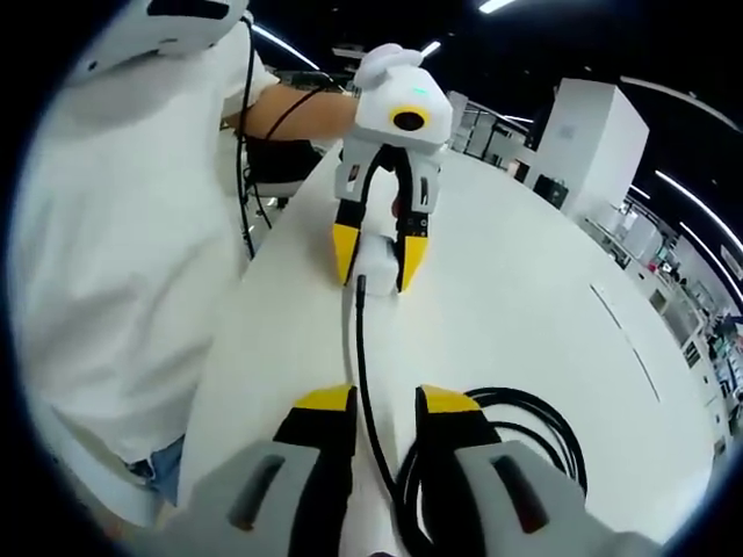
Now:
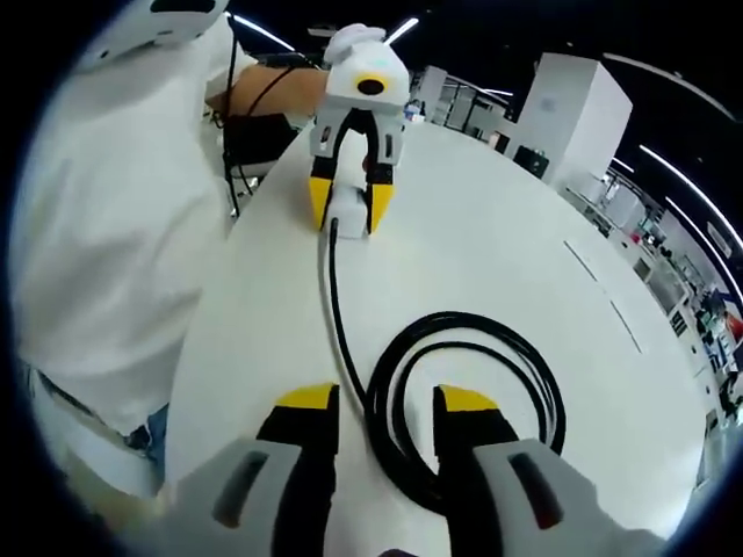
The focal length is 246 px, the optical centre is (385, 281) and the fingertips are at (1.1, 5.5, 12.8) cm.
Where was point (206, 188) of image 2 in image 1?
[216, 228]
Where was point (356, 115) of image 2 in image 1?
[388, 151]
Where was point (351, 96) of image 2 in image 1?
[385, 131]
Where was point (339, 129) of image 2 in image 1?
[369, 167]
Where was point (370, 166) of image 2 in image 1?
[402, 212]
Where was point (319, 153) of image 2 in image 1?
[346, 196]
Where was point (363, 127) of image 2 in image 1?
[392, 162]
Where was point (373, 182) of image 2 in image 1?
[406, 233]
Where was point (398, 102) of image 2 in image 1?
[437, 140]
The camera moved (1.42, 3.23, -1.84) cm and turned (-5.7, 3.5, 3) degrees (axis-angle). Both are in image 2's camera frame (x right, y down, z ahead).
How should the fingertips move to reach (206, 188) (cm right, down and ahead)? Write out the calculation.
Match in image 1: (216, 228)
Lens distortion: too large to triangulate
Depth by eye ~ 18.9 cm
Right of the camera ~ -18.4 cm
Down from the camera ~ -9.6 cm
From the fingertips = (right, down, depth) - fingertips = (-18.4, -9.6, 18.9) - (1.1, 5.5, 12.8) = (-19.5, -15.1, 6.1) cm
Between the fingers? no
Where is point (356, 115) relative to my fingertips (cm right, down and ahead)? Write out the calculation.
Match in image 1: (388, 151)
Lens distortion: too large to triangulate
Depth by eye ~ 21.1 cm
Right of the camera ~ -2.9 cm
Down from the camera ~ -17.2 cm
From the fingertips = (right, down, depth) - fingertips = (-2.9, -17.2, 21.1) - (1.1, 5.5, 12.8) = (-4.0, -22.7, 8.3) cm
Between the fingers? no
